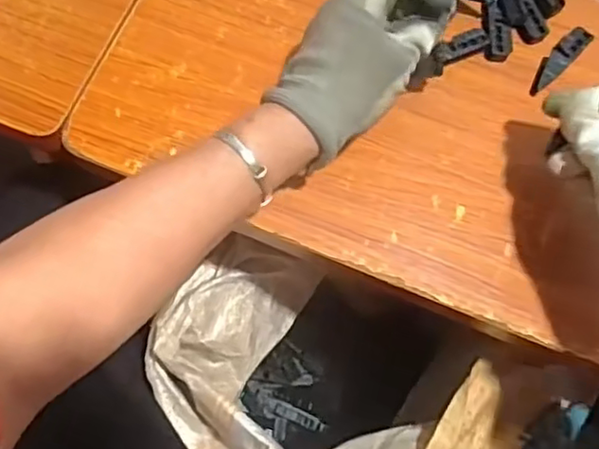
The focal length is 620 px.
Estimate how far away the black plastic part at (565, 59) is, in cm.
46.1
